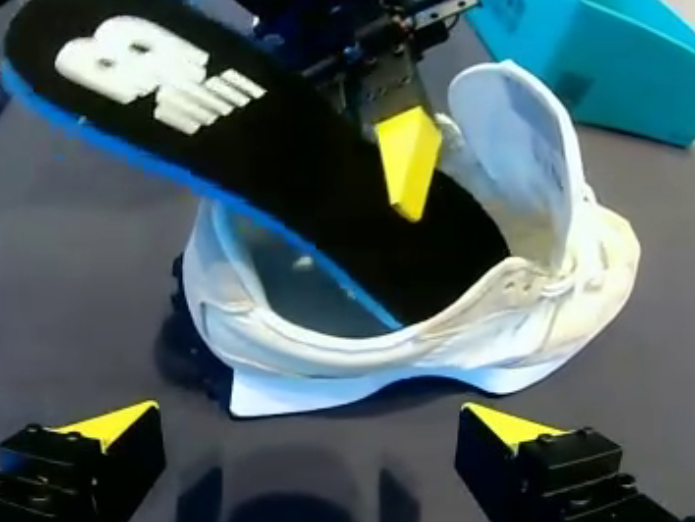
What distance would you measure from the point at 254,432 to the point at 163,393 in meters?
0.056

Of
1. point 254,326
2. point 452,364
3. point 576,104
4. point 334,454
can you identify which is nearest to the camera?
point 254,326

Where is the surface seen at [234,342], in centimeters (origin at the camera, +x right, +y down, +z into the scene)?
(-4.3, 3.1, 15.1)

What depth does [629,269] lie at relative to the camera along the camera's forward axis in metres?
0.223

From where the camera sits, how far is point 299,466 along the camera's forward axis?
7.84 inches

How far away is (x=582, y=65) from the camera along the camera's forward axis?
1.064 feet

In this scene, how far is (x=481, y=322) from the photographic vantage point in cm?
16.1

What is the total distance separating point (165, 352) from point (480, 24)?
1.677ft

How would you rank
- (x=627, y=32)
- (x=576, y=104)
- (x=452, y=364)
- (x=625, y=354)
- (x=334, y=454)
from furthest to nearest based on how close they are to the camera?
(x=576, y=104), (x=627, y=32), (x=625, y=354), (x=334, y=454), (x=452, y=364)

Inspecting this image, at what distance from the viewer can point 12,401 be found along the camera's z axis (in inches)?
7.34

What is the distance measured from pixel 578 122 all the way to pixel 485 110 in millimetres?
319

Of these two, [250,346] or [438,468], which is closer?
[250,346]

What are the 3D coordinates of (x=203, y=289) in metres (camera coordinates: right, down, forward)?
(-0.051, 0.010, 0.141)

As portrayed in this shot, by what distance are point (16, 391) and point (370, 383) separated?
0.221m

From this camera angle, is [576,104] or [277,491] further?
[576,104]

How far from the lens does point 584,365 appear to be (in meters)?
0.245

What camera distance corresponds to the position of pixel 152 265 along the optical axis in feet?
0.816

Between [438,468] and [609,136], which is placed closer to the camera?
[438,468]

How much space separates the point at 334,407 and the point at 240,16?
0.452m

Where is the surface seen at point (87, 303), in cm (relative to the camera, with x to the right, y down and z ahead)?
(-16.8, 2.8, 22.9)

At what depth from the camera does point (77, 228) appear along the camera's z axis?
10.09 inches

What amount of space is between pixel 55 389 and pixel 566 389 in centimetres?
32.3

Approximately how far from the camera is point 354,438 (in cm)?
21.0
